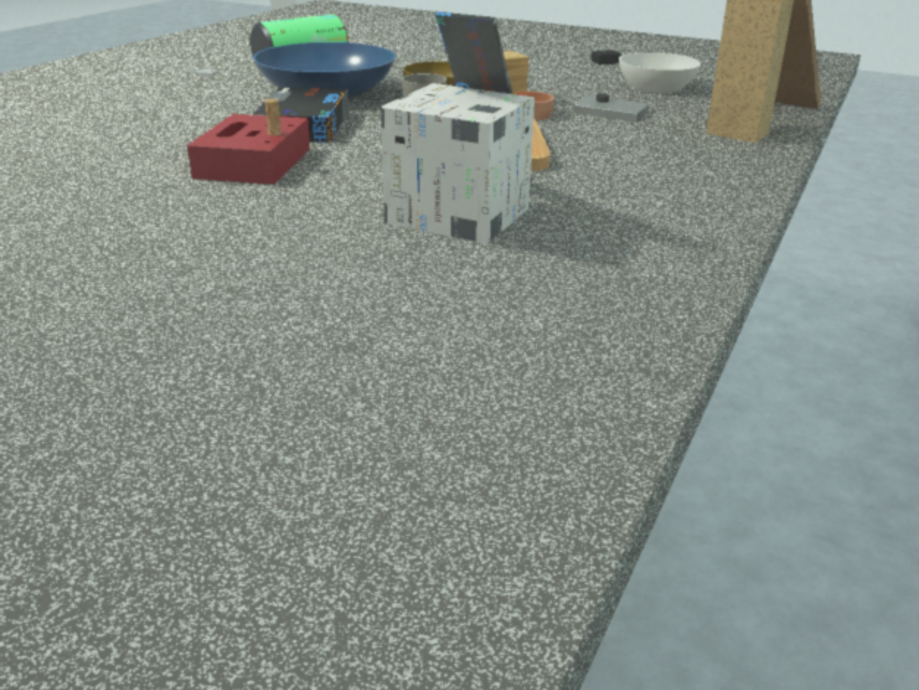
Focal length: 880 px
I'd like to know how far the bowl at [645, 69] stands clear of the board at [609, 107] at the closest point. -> 7.5 centimeters
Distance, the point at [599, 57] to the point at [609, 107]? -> 27.6 centimeters
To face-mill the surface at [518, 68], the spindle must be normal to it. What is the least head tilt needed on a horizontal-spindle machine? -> 0 deg
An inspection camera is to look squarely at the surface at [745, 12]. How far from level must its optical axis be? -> 0 deg
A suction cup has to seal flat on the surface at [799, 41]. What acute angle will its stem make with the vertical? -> 45 deg
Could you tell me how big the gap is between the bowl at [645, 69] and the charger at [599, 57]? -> 9.2 centimeters
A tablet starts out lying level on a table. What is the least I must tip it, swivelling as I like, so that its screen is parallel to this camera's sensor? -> 60 deg
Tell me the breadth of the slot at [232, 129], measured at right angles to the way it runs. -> 1.7 centimeters
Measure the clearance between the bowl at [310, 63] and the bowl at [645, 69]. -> 29.2 centimeters
